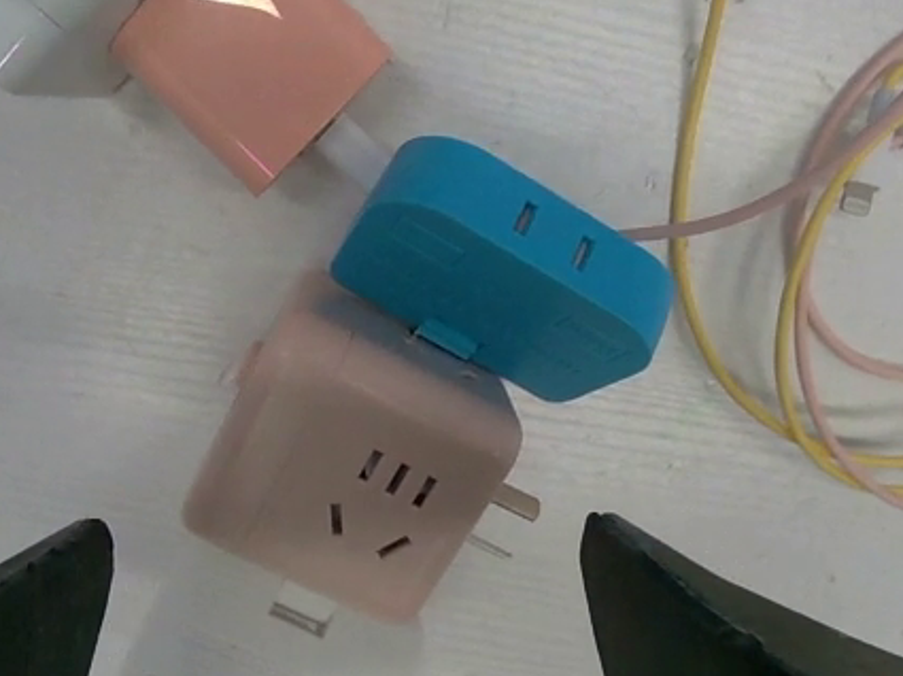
Input: Suppose the photo is turned upside down. Does the blue plug at (468, 249) end up nearer the top than the socket at (364, 451)?
Output: no
Input: A curtain is lowered over the photo from its top edge. Which of the socket at (364, 451) or the blue plug at (468, 249) gets covered first?
Output: the blue plug
